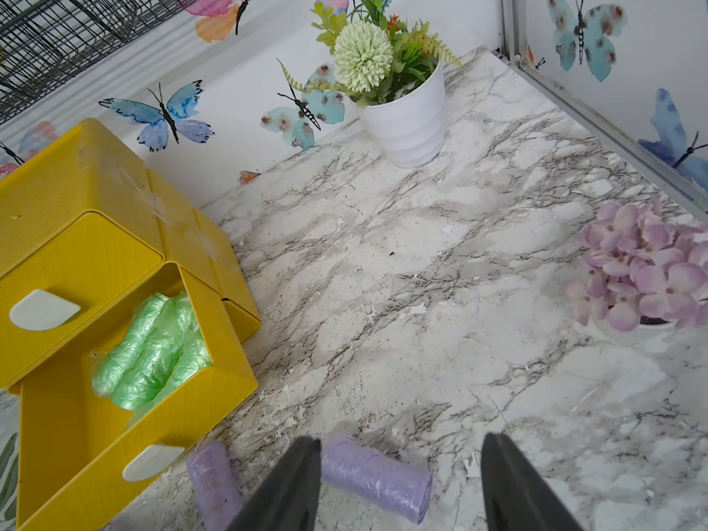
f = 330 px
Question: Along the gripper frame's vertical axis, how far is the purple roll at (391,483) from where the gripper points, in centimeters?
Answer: 18.2 centimeters down

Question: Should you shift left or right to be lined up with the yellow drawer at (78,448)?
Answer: Left

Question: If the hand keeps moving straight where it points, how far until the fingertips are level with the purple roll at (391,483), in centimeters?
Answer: About 10.8 centimeters

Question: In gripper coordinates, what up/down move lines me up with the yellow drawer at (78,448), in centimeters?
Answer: 20.0 centimeters down

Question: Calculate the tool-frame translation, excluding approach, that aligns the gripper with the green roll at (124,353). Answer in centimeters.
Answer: 27.0 centimeters left, 13.1 centimeters down

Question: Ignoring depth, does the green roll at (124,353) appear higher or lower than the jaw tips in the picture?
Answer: Higher

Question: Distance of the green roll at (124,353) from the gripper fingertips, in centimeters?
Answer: About 35.8 centimeters

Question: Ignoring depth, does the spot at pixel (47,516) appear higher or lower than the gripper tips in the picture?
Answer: Lower

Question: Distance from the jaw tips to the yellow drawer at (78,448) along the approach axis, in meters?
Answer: About 0.149 meters

